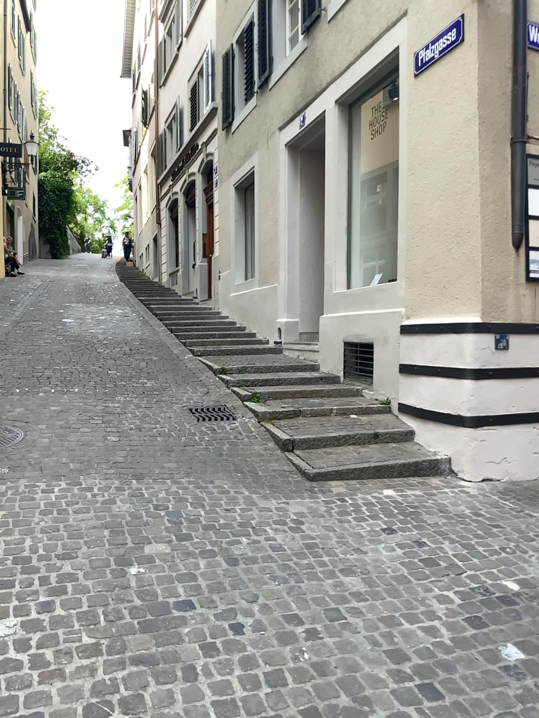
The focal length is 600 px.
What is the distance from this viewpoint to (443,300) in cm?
486

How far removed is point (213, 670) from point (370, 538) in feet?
4.68

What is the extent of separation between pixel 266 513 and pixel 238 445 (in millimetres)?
1257

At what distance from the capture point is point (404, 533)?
3.43 m

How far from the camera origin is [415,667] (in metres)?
2.22

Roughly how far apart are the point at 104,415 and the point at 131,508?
1.77 meters

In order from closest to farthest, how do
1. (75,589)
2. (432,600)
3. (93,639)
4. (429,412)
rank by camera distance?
(93,639), (75,589), (432,600), (429,412)

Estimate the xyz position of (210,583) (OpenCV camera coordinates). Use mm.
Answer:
(-259, 1043, 2674)

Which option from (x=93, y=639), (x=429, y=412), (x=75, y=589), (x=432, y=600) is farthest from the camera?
(x=429, y=412)

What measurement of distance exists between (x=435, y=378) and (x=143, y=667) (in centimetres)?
327

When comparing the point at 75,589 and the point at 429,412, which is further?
the point at 429,412

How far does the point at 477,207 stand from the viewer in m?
4.62

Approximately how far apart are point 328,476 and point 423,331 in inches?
56.8

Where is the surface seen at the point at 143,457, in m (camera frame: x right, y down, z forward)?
(-0.88, 0.75, 4.20)

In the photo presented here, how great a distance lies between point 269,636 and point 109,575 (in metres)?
0.78

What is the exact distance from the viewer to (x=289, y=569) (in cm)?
288

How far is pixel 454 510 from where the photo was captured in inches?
150

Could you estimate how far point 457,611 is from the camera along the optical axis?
2615 mm

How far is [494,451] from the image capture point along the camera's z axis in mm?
4527

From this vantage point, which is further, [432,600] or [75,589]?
[432,600]

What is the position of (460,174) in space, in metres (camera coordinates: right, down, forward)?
(1.54, -1.42, 4.77)

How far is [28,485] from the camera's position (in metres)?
3.50
